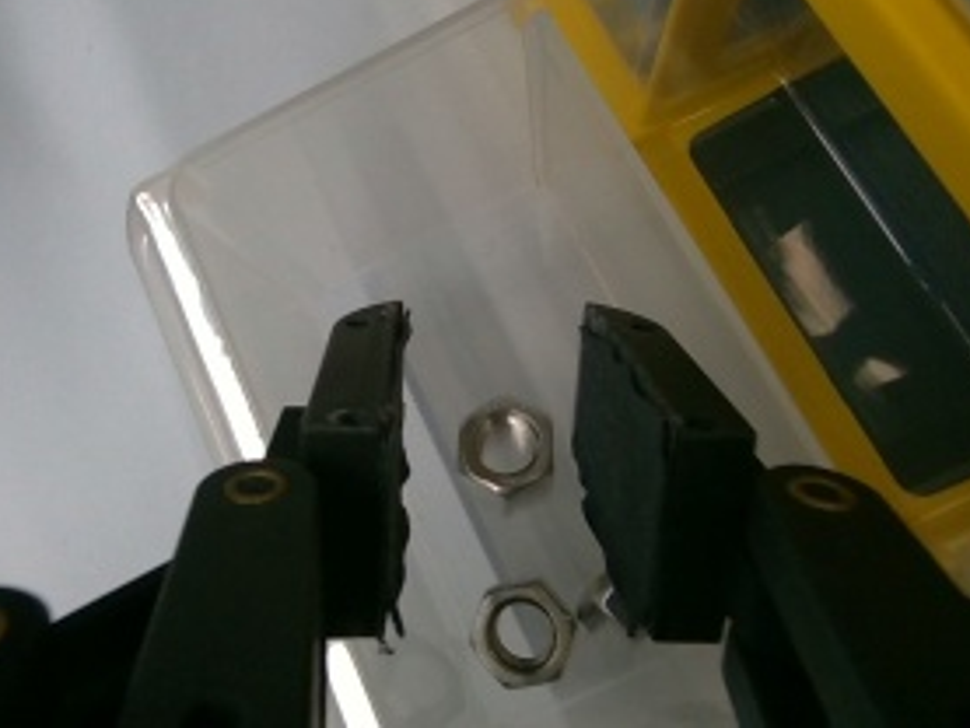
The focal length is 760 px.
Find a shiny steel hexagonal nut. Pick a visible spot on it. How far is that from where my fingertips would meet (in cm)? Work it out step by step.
Where the fingertips would meet: pixel (475, 352), depth ≈ 11.2 cm
Shiny steel hexagonal nut: pixel (523, 670), depth ≈ 17.8 cm
Forward = object depth − fingertip depth = 17.8 − 11.2 = 6.6 cm
Right of the fingertips ≈ 1.7 cm
Down from the fingertips ≈ 7.9 cm
Distance = √(forward² + right² + down²) = √(6.6² + 1.7² + 7.9²) = 10.4 cm
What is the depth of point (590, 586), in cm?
19.4
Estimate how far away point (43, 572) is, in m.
0.216
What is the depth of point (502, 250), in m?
0.221
